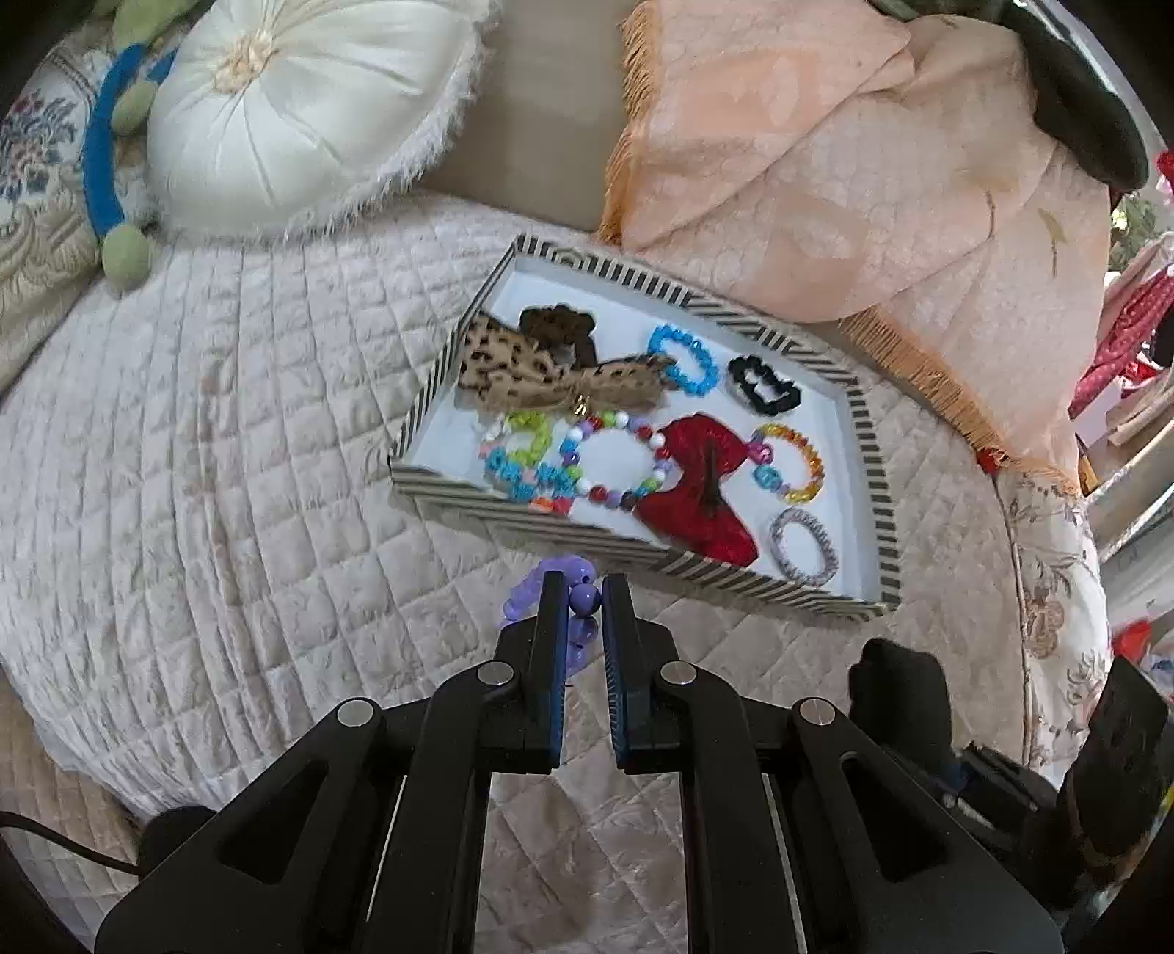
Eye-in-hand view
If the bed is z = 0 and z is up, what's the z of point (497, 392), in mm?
Its height is 27 mm.
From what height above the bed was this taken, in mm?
It's 221 mm up.
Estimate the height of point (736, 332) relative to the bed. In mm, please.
It's 23 mm up.
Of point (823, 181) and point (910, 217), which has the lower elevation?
Point (823, 181) is lower.
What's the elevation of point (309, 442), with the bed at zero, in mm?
It's 0 mm up.
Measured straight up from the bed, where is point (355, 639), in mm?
It's 0 mm up.
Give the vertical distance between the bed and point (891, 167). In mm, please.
It's 220 mm up.
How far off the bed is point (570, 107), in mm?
It's 121 mm up.
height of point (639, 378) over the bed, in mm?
Its height is 25 mm.
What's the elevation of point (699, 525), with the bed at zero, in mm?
It's 17 mm up.
